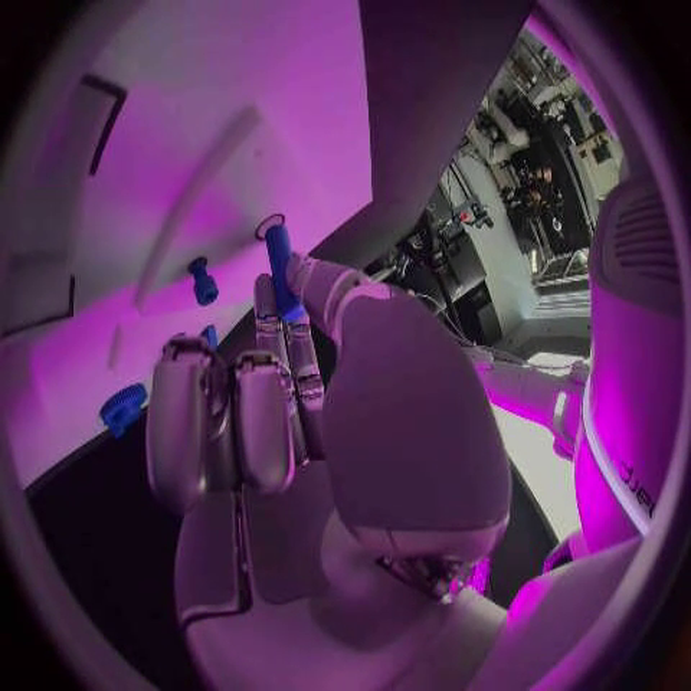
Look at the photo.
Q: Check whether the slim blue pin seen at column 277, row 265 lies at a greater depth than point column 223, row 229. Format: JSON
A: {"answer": true}
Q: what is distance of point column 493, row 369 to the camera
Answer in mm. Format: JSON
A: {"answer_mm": 385}
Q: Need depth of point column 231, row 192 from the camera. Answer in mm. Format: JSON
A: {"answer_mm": 73}
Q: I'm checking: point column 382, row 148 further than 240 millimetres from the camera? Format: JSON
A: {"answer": false}
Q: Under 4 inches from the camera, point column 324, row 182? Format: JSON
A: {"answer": false}
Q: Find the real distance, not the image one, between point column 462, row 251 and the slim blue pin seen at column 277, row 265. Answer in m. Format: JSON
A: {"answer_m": 1.425}
